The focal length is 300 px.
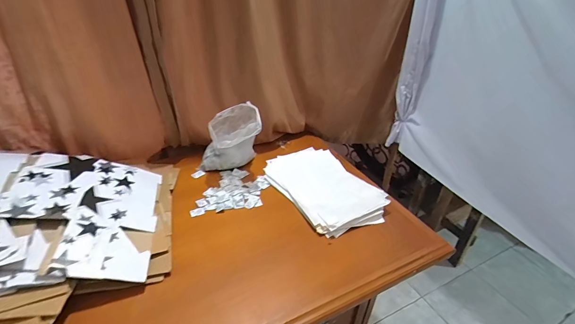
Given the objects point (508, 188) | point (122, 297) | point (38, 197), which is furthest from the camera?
point (508, 188)

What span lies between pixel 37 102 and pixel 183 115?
40.9 centimetres

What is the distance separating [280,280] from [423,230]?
450 millimetres

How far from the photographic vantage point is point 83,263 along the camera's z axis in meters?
0.647

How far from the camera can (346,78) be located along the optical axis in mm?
1261

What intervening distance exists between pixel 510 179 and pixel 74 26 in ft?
4.820

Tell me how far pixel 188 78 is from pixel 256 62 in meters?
0.231

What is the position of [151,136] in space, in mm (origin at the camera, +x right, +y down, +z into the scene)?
(-480, -91, 1072)

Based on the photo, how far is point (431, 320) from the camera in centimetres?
151.6

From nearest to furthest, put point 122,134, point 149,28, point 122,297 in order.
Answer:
1. point 122,297
2. point 149,28
3. point 122,134

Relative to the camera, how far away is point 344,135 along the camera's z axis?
146.5 centimetres

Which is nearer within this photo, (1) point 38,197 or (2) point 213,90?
(1) point 38,197

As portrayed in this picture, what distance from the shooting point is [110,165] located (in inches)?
37.33

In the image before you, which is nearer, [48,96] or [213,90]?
[48,96]

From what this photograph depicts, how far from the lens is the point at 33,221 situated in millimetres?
694

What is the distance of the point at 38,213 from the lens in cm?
69.9

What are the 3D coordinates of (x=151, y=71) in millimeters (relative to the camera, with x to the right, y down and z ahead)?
(-417, -279, 934)

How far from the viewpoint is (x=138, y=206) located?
2.760ft

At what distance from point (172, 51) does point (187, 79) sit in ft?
0.346

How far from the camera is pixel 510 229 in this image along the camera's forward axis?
3.673 ft

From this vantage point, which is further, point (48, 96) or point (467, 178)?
point (467, 178)

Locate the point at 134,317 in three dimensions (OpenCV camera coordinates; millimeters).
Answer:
(-336, 341, 668)

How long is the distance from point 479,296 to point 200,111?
1.728 m
